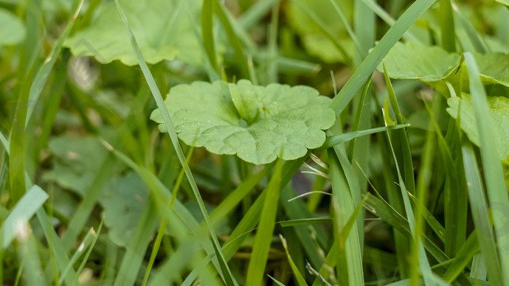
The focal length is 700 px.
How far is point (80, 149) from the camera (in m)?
0.158
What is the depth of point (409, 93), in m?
0.172
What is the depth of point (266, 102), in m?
0.136
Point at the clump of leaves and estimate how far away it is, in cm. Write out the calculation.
Pixel: (248, 119)
Opposite edges: (153, 111), (333, 123)
Apparent size = sqrt((333 - 153)**2 + (123 - 111)**2) = 180 px
True size ~ 3.3 cm
Depth = focal length * true size / apparent size = 700 * 3.3 / 180 = 12.8 cm
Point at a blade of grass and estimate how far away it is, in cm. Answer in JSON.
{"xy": [409, 21], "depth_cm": 12.9}
